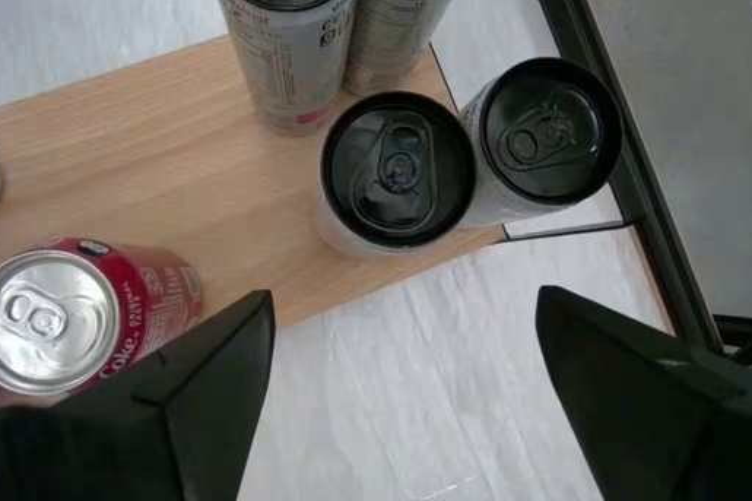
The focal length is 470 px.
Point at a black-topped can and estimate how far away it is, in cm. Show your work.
Pixel: (397, 174)
Edges: (391, 255), (404, 92)
Span in pixels = sqrt((404 - 391)^2 + (255 - 92)^2) = 164 px
Physical span ≈ 5.6 cm
Depth = focal length * physical span / span in pixels = 470 * 5.6 / 164 = 16.0 cm
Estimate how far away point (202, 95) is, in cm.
30.7
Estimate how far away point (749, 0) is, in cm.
135.1
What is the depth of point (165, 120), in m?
0.304
